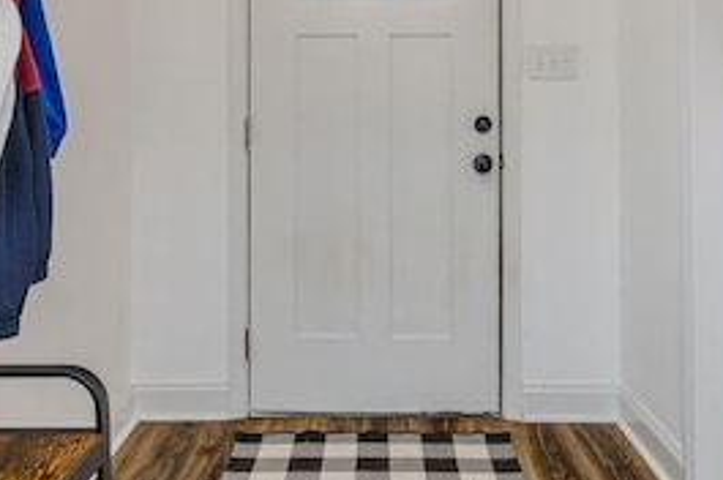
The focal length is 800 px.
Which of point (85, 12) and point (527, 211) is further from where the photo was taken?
point (527, 211)

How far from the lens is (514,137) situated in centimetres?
285

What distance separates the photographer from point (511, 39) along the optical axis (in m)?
2.80

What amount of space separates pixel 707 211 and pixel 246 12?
1.70m

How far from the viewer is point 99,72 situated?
8.45 feet

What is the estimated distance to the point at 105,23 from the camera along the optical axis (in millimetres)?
2586

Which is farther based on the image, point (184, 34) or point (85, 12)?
point (184, 34)

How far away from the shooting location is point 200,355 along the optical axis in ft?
10.0

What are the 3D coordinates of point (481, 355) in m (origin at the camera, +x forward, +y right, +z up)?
(3.01, 0.44, -0.41)

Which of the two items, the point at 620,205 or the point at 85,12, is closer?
the point at 85,12

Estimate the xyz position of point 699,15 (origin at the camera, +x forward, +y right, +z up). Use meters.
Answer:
(2.11, 0.93, 0.62)

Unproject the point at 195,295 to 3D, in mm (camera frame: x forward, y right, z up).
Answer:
(3025, -614, -189)

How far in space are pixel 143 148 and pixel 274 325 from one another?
0.82 metres

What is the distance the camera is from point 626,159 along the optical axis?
2.79 metres

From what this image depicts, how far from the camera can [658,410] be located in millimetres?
2579

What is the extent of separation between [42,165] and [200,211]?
5.12ft

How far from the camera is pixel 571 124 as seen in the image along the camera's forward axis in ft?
9.37

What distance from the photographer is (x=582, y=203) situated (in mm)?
2902

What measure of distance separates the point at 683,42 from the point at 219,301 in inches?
72.3

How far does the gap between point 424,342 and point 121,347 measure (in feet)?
3.56

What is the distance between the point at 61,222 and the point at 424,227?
4.12 ft
